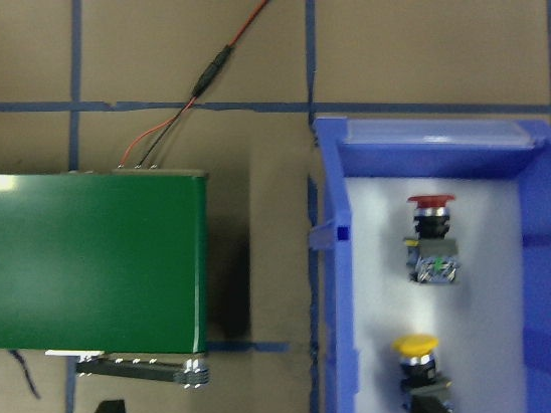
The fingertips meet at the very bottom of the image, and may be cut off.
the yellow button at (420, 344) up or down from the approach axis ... down
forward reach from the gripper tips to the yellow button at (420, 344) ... 23.3cm
